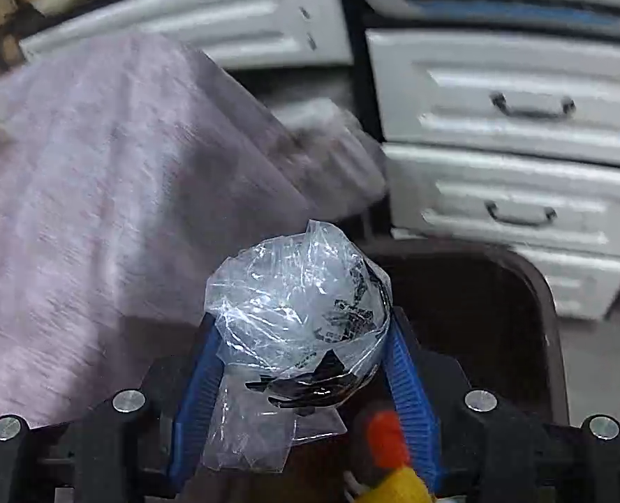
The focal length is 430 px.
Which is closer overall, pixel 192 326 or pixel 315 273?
pixel 315 273

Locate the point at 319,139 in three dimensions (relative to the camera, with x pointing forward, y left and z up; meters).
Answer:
(0.623, -0.014, 0.165)

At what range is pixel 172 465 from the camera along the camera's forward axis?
68mm

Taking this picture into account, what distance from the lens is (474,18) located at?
0.421m

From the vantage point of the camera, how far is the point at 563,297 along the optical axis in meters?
0.695

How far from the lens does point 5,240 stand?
19.4cm

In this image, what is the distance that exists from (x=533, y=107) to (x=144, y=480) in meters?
0.564

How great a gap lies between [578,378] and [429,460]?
839mm

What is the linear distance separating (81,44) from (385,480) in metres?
0.677

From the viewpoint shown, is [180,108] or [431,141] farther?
[431,141]

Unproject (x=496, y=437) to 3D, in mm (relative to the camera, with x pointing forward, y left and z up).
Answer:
(68, -33, -34)

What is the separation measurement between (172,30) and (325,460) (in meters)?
0.643

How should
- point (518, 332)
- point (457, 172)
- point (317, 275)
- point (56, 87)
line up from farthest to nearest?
point (457, 172) > point (56, 87) > point (518, 332) > point (317, 275)

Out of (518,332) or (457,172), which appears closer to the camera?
(518,332)

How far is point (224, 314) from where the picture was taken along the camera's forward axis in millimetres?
119

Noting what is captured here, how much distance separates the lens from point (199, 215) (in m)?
0.203

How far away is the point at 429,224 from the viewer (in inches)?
27.47

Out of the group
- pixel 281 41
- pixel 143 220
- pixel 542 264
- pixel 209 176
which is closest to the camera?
pixel 143 220

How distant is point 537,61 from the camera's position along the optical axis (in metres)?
0.428

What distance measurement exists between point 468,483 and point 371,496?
1.513ft

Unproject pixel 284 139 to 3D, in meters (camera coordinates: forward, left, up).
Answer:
(0.364, 0.022, 0.097)

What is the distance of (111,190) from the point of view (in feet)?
0.639

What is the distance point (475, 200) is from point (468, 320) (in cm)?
30.3
